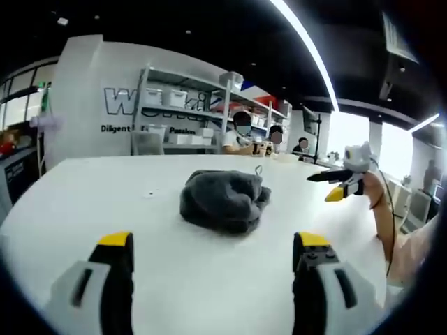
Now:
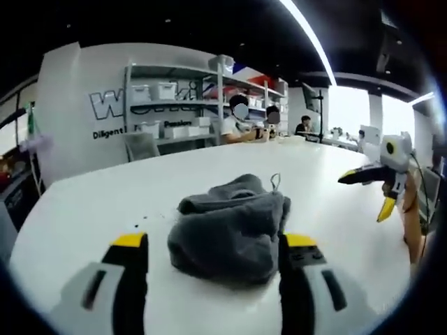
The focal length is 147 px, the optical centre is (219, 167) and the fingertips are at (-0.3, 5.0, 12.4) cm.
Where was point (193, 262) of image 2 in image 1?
[197, 204]
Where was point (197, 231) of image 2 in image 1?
[203, 179]
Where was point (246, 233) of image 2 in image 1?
[233, 188]
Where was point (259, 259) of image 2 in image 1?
[241, 203]
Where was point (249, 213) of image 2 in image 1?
[237, 177]
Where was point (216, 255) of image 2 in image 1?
[215, 197]
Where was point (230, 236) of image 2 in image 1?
[224, 185]
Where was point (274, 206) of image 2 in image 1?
[254, 179]
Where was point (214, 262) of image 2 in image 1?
[212, 203]
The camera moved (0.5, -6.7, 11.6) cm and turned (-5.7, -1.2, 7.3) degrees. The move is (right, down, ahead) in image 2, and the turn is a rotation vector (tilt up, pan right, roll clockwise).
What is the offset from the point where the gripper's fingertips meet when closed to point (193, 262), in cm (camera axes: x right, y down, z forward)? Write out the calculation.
Same point in image 1: (197, 204)
Lens distortion: too large to triangulate
Depth: about 14.8 cm
Right of the camera: about -3.1 cm
Down from the camera: about 11.5 cm
Offset = (right, down, depth) - fingertips = (-3.1, 11.5, 14.8) - (-0.3, 5.0, 12.4) = (-2.8, 6.5, 2.4) cm
Between the fingers? no
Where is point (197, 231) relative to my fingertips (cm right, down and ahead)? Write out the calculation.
Same point in image 1: (203, 179)
Lens distortion: small
Corrected for the turn = (203, 179) rotated by (5.7, 1.2, -7.3) degrees = (207, 166)
Parallax in y = 166 - 231 = -65 px
Pixels from centre = 166 - 167 = -1 px
Depth = (focal length * move down - pixels from centre * move ahead) / parallax = (147 * (-6.7) - (-1) * 11.6) / (-65) = (-984.9 - (-11.6)) / (-65) = -973.3 / (-65) = 15.0 cm
Right of the camera: about -2.4 cm
Down from the camera: about 7.1 cm
Offset = (right, down, depth) - fingertips = (-2.4, 7.1, 15.0) - (-0.3, 5.0, 12.4) = (-2.1, 2.1, 2.6) cm
Between the fingers? no
